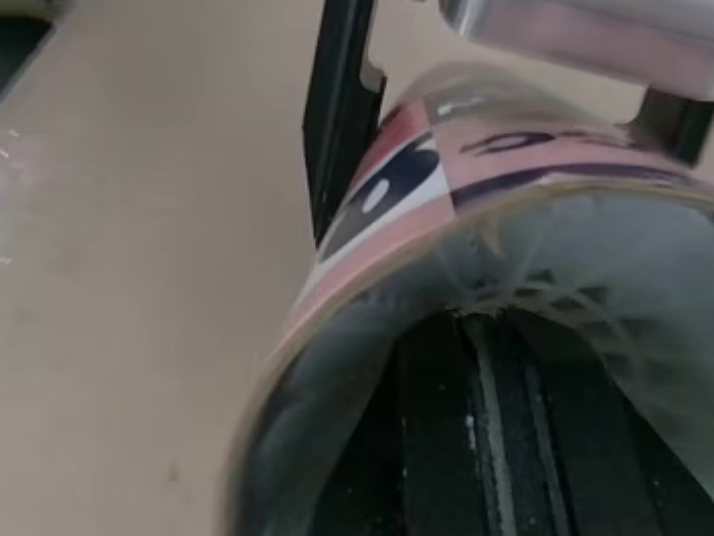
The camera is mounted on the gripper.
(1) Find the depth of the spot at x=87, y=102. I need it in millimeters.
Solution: Close to 231 mm.
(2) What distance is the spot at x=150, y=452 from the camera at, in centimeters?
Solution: Its depth is about 19.8 cm.
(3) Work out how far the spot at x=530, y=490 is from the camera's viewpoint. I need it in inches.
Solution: It's roughly 2.4 in from the lens.
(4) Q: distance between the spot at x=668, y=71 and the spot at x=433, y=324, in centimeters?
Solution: Roughly 4.1 cm in a straight line.
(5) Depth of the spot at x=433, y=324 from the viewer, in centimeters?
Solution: Its depth is about 7.8 cm.
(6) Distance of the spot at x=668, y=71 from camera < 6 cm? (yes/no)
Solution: no
